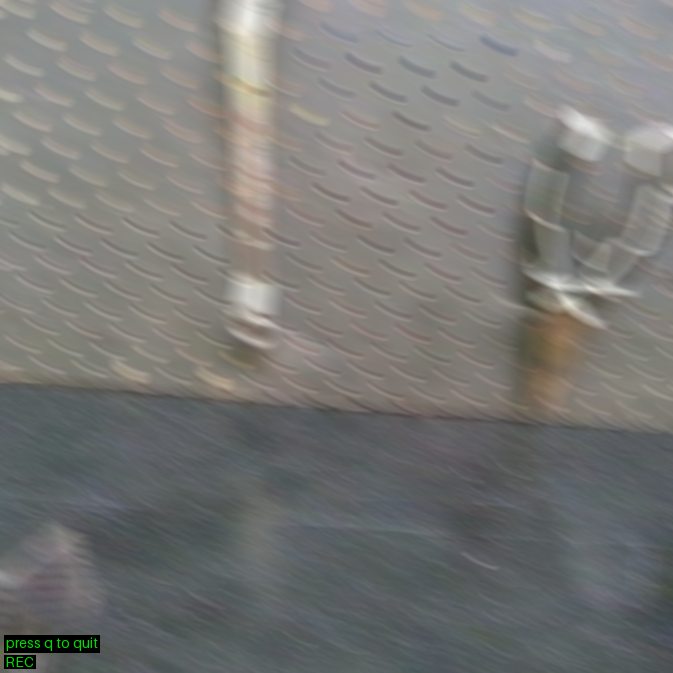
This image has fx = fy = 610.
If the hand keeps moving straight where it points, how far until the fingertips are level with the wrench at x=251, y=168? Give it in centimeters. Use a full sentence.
The fingertips would come level with the wrench at x=251, y=168 after a forward move of 24.0 centimetres.

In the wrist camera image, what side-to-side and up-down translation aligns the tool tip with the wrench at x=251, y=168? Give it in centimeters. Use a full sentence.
In the plane perpendicular to the gripper's axis, the tool must move to align with the wrench at x=251, y=168 by 7.2 centimetres to the left and 1.3 centimetres up.

